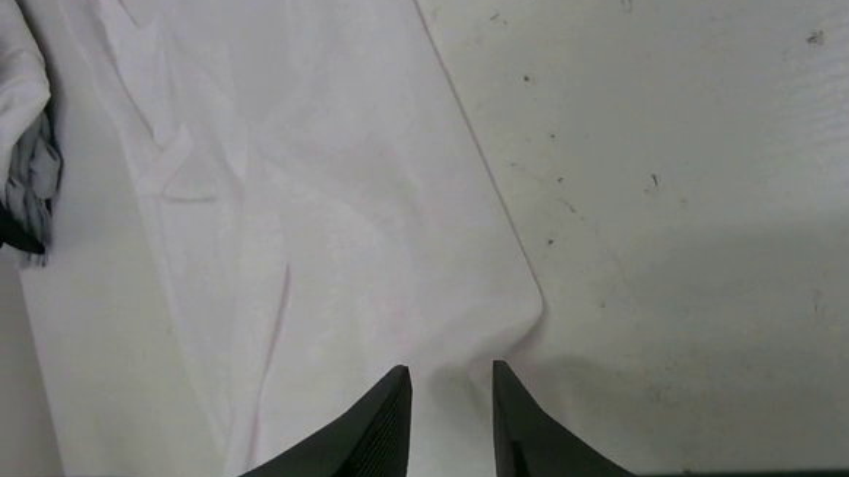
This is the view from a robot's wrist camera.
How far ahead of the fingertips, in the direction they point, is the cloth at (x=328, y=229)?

0.092 m.

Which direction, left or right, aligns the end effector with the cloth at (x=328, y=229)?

Left.

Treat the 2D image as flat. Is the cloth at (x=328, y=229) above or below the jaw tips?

Above.

